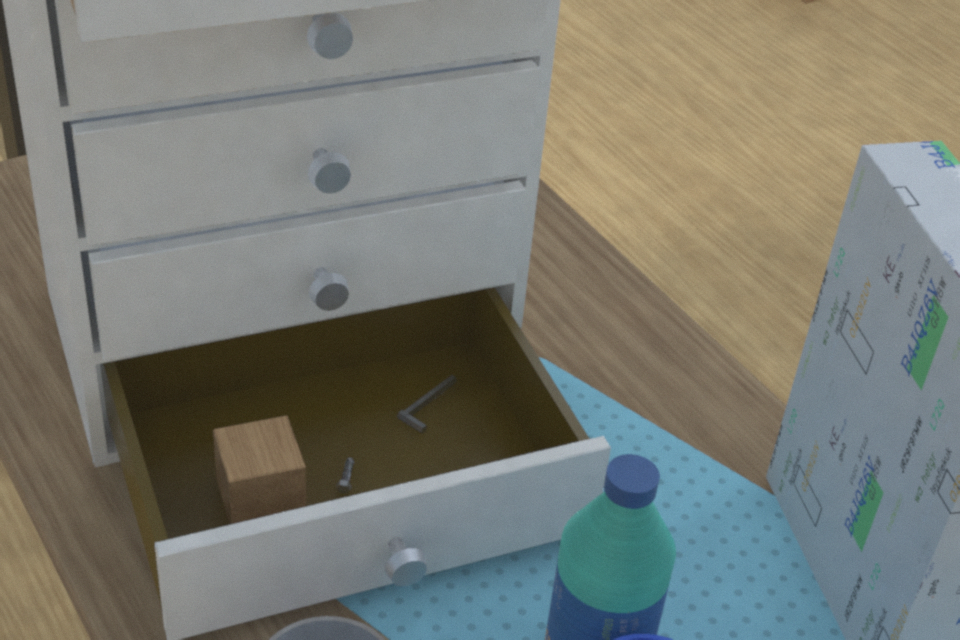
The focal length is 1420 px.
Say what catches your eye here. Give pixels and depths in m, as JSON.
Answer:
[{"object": "bottle", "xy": [614, 560], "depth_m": 0.805}, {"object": "hex key", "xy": [422, 403], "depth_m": 1.091}]

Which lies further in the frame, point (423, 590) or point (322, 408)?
point (322, 408)

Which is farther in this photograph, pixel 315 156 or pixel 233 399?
pixel 233 399

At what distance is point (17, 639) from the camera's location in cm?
166.7

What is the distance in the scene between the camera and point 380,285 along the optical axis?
1.019m

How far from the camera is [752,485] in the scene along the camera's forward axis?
1075mm

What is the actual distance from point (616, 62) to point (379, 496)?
6.666 feet

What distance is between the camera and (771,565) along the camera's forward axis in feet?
3.332

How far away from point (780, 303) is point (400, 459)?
1329 millimetres

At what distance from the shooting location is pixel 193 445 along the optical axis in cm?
104.7

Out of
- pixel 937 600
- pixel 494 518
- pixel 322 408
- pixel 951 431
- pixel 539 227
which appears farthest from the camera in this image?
pixel 539 227

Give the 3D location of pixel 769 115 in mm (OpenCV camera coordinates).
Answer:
(550, -389, 2701)

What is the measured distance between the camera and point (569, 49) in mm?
2841

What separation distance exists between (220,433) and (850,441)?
42.7 cm

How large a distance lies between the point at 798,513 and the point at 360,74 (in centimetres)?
44.4

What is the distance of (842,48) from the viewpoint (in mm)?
2926

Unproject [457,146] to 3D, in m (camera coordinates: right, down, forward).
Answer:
(-0.015, -0.118, 0.966)

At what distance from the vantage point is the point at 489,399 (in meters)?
1.108
